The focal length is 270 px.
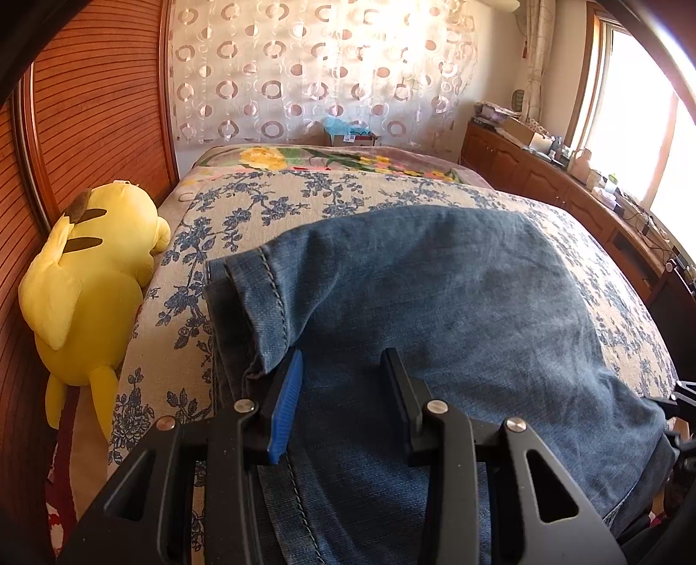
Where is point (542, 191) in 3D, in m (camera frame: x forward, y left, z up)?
(1.185, -1.201, 0.598)

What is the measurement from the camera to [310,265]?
0.12 meters

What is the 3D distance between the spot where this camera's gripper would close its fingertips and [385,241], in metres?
0.07

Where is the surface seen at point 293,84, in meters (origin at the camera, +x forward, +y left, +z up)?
(1.365, 0.308, 1.366)

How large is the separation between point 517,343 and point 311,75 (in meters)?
1.92

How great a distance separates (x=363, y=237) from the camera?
13.5 cm

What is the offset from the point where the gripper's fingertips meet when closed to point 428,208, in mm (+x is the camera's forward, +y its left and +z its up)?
(29, -56, 88)

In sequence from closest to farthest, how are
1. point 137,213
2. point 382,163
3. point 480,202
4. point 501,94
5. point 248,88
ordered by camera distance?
point 480,202 < point 137,213 < point 382,163 < point 248,88 < point 501,94

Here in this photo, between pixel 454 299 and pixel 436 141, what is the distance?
213.4 cm

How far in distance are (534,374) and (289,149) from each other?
1230 mm

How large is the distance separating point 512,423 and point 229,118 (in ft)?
6.63

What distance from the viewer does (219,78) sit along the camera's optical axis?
1.21m

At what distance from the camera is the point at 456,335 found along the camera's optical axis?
0.12 metres

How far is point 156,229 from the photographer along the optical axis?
41.6 cm

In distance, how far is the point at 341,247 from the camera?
127mm

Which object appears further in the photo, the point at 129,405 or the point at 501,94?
the point at 501,94

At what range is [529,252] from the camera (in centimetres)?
15.9

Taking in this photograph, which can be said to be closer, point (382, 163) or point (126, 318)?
point (126, 318)

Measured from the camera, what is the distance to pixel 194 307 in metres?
0.15

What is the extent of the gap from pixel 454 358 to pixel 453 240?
2.82 inches

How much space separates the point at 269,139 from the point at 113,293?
5.621 feet

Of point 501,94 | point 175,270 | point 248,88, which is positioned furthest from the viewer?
point 501,94

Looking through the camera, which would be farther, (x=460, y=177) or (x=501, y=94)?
(x=501, y=94)

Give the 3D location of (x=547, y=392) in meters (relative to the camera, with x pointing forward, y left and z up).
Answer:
(0.098, -0.104, -0.050)

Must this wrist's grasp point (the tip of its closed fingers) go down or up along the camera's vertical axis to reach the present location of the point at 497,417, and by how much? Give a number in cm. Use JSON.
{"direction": "down", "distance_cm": 1.8}

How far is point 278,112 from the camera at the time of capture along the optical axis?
58.92 inches

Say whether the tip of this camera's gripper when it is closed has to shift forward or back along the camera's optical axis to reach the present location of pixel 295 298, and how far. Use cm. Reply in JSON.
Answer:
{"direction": "back", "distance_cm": 2.3}
